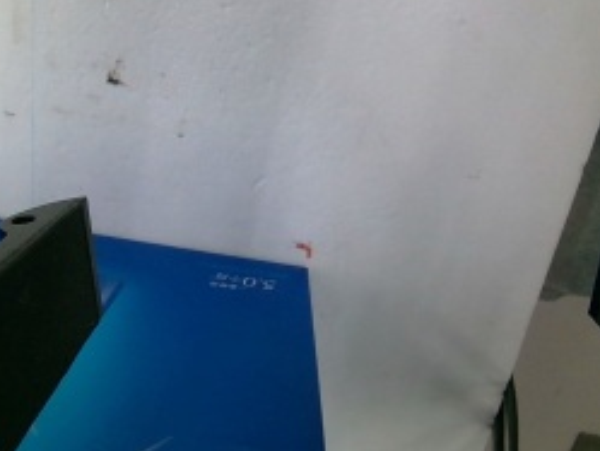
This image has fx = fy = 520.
> From the camera's viewpoint, is pixel (104, 338) closer in than pixel (550, 362)?
(A) Yes
(B) No
(A)
> How distant is the blue box seen at (186, 387) from pixel (550, 362)?
(A) 69.4 inches
(B) 42.3 inches
(B)
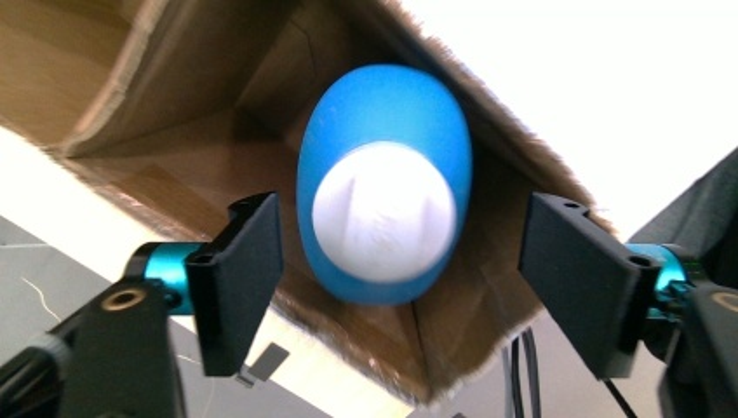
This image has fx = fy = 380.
> From the camera's viewpoint, is pixel (206, 195) closer in than pixel (16, 164)?
(A) No
(B) Yes
(B)
> How distant is pixel (371, 394) from pixel (587, 349)?
(A) 12.4 inches
(B) 6.9 inches
(C) 22.3 inches
(A)
